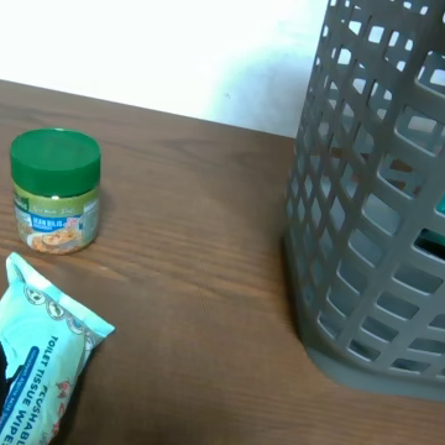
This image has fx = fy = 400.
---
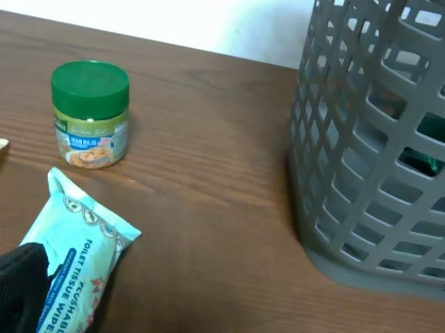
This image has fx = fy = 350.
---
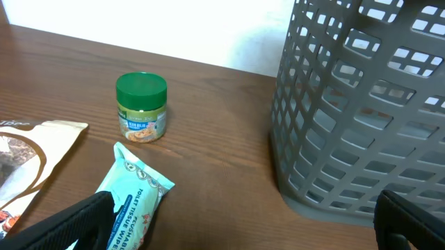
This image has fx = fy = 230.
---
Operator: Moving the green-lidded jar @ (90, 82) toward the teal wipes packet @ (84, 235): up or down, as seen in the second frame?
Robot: down
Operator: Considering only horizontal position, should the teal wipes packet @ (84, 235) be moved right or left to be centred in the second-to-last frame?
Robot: right
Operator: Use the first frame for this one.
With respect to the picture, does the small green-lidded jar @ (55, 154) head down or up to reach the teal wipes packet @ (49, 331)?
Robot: down
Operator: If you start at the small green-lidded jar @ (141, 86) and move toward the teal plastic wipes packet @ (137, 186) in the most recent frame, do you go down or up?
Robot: down
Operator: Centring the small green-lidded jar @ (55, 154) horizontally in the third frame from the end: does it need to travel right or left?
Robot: right
